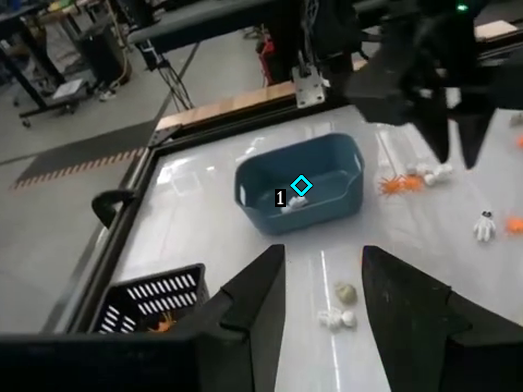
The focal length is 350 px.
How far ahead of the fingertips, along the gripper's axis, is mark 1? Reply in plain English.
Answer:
It's 36.5 centimetres.
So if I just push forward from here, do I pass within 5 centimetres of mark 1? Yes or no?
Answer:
No
